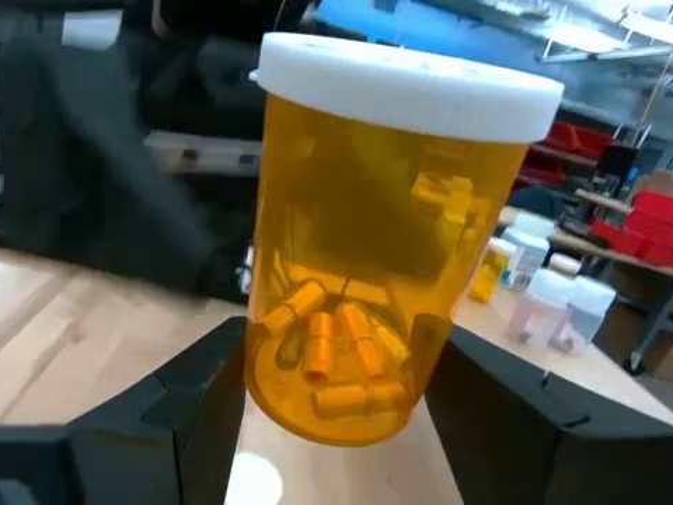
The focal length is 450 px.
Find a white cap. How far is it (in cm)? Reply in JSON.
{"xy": [429, 93], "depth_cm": 5.6}
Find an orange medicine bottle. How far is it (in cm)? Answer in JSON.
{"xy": [401, 131], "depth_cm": 5.9}
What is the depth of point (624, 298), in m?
3.06
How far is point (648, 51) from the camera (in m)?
4.04
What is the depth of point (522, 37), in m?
4.31
